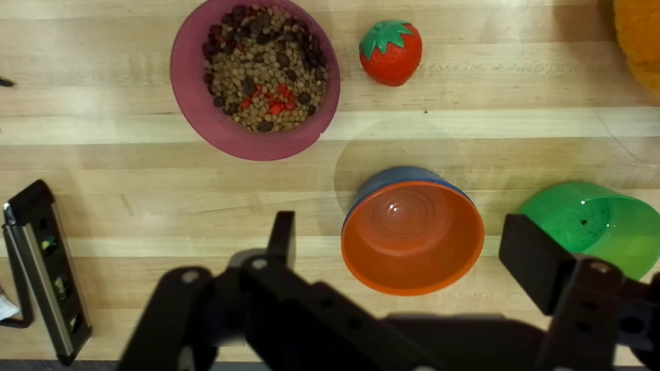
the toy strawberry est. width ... 4 centimeters
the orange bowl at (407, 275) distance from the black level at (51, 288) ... 36 centimeters
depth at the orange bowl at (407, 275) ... 36 centimeters
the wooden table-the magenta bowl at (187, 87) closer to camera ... the magenta bowl
